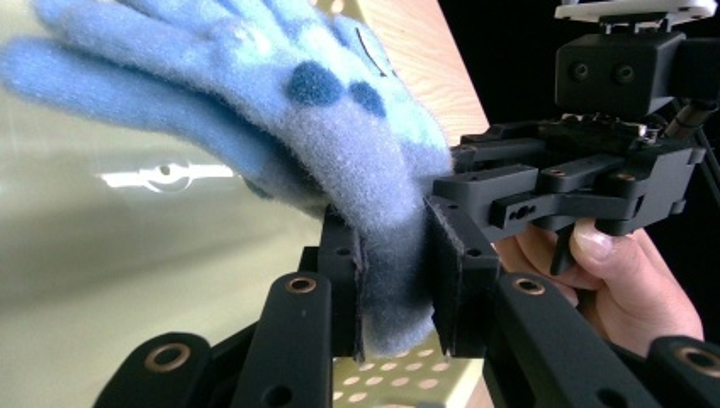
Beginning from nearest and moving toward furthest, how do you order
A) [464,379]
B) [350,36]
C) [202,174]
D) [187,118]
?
[187,118] → [350,36] → [464,379] → [202,174]

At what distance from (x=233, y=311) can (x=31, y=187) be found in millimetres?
99

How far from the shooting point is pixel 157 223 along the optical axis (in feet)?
0.563

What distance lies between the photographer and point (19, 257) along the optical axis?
0.132m

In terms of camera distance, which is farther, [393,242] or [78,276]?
[78,276]

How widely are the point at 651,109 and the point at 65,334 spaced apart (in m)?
0.252

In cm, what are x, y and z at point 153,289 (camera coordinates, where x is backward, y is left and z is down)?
(-16.3, 9.2, 3.8)

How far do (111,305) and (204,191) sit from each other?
69mm

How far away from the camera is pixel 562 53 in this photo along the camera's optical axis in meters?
0.177

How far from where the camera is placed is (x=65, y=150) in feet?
0.497

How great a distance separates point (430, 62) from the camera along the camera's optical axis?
1.767 ft

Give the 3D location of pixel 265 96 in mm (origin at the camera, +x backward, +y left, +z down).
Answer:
(-86, 22, -25)

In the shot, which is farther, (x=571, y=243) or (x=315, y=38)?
(x=571, y=243)

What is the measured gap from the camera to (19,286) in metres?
0.130

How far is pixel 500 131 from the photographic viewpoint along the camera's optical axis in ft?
0.607

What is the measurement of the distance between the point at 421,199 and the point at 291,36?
0.182 ft

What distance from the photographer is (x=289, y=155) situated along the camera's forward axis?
9.6cm

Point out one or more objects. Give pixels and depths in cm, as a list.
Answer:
- fuzzy blue glove (281, 109): 8.7 cm
